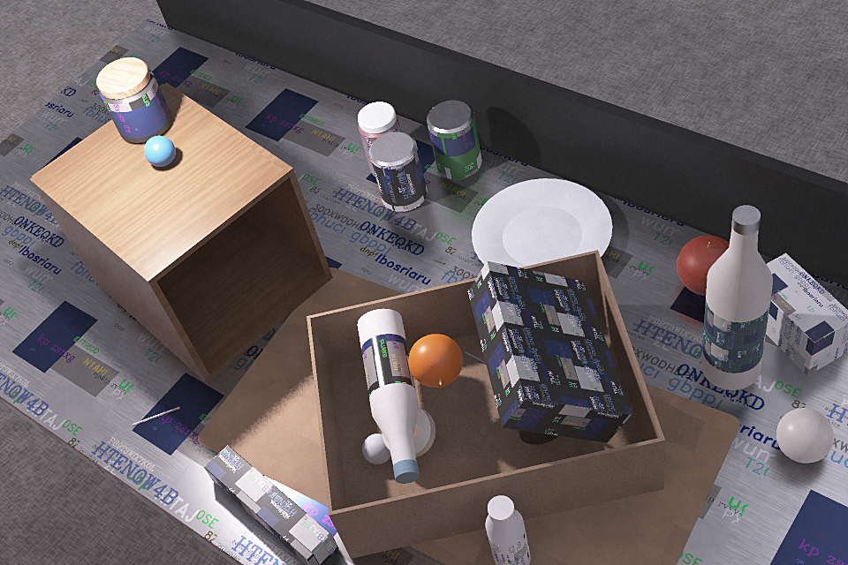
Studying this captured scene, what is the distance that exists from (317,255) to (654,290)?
1.612 feet

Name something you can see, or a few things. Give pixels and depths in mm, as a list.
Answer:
- bottle (506, 532): 1217 mm
- ball (805, 435): 1282 mm

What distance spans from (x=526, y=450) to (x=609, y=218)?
0.400m

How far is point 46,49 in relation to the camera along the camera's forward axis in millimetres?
3505

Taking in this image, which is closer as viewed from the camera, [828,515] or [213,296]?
[828,515]

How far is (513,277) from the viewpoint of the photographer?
53.79 inches

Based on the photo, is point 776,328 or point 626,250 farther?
point 626,250

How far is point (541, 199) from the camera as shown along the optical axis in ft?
5.443

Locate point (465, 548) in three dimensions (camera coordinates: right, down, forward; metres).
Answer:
(0.051, 0.329, 1.328)

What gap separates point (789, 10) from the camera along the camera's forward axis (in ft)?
9.974

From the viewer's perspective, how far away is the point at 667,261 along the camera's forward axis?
155.5 cm

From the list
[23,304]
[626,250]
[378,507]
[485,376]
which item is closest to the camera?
[378,507]

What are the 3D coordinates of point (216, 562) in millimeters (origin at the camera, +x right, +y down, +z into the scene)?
(-434, 588, 2253)

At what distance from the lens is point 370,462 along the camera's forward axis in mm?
1403

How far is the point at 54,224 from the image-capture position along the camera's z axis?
71.42 inches

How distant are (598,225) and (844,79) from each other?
156.2 cm

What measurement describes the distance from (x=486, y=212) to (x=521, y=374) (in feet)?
1.516

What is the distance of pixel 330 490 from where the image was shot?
1.281 metres
